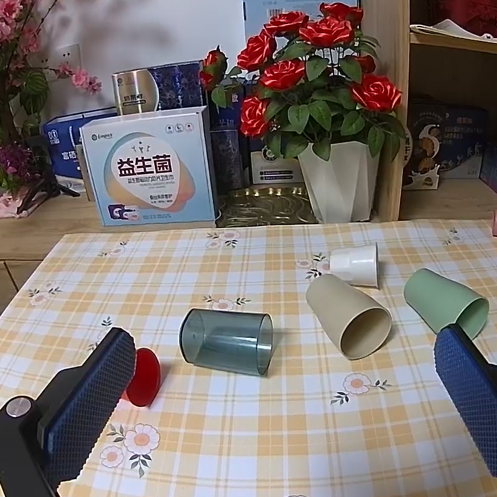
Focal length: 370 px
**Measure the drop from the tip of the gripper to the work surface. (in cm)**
24.9 centimeters

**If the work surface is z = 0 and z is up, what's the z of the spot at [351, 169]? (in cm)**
11.1 centimeters

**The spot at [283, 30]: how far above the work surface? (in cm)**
35.8 centimeters

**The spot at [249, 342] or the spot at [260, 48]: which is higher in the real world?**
The spot at [260, 48]

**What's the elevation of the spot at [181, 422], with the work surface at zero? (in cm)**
0.0 centimeters

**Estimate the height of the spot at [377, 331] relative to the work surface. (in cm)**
1.7 centimeters

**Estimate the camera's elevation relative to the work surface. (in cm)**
34.2 centimeters

